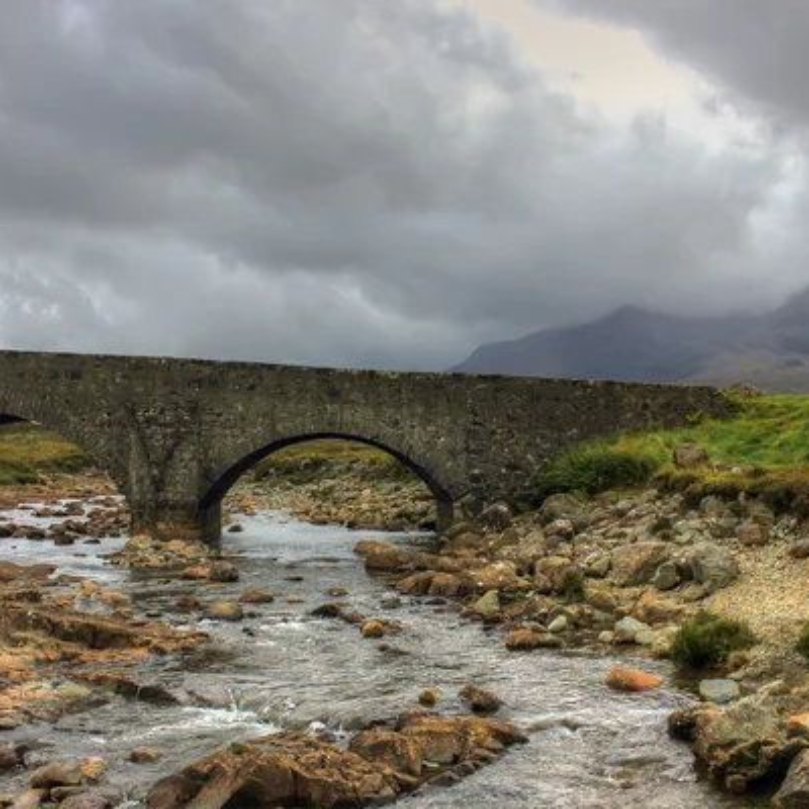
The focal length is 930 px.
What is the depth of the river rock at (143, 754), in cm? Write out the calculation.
Edges: (128, 755), (163, 755)
Physical size ≈ 35.7 cm
Apparent size = 163 - 128 = 35 px
Depth = focal length · physical size / apparent size = 930 · 35.7 / 35 = 948.6 cm
